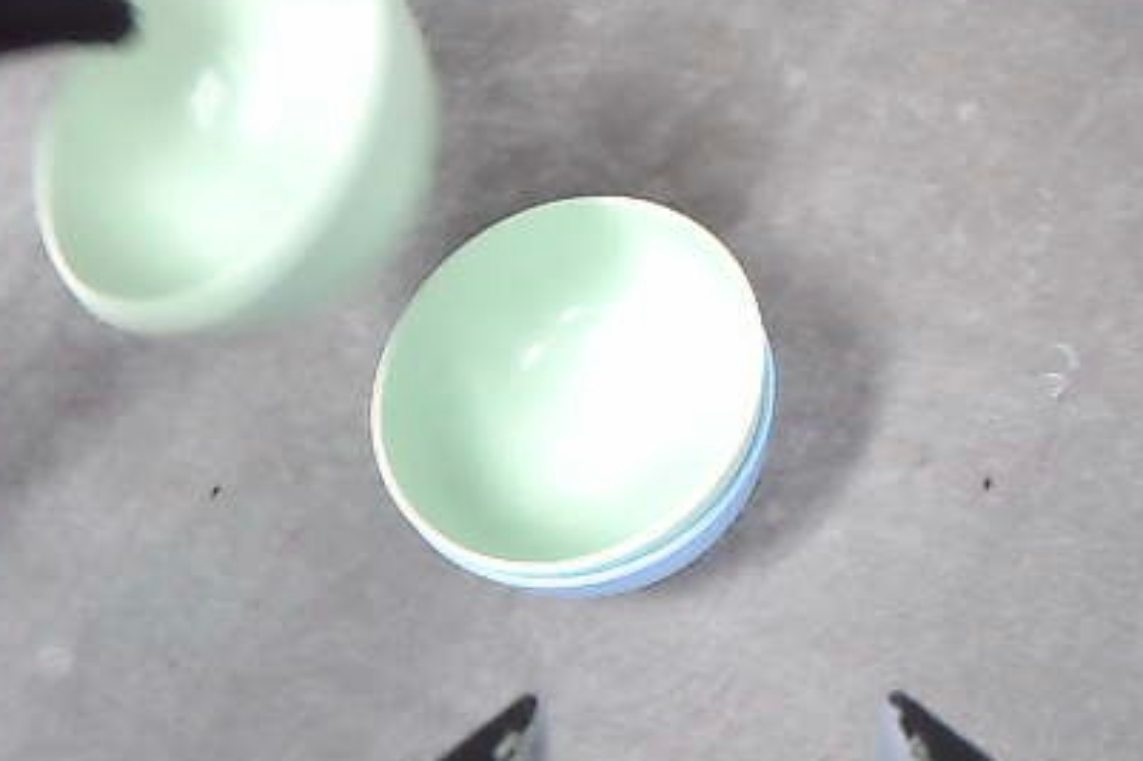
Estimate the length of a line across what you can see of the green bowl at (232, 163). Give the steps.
True span ≈ 13.8 cm
Opposite edges: (43, 238), (402, 6)
Apparent span = √((402 − 43)² + (238 − 6)²) = 427 px
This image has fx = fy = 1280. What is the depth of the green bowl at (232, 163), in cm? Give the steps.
Depth = focal length × true span ÷ apparent span = 1280 × 13.8 ÷ 427 = 41.4 cm
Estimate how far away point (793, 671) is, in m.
0.433
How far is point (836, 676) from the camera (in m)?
0.429
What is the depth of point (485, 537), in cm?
43.0
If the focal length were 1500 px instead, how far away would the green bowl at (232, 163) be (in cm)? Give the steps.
Depth = focal length × true span ÷ apparent span = 1500 × 13.8 ÷ 427 = 48.5 cm
